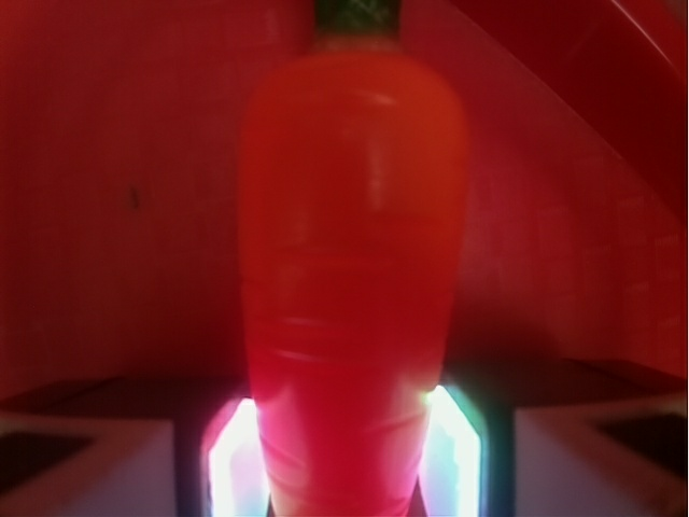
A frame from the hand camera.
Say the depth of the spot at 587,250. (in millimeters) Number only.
72
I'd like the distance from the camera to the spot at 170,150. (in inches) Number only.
2.7
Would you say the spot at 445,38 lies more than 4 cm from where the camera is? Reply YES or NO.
YES
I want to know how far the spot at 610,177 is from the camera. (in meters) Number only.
0.071
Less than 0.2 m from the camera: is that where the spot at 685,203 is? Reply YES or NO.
YES
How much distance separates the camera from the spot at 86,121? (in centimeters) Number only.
6.7
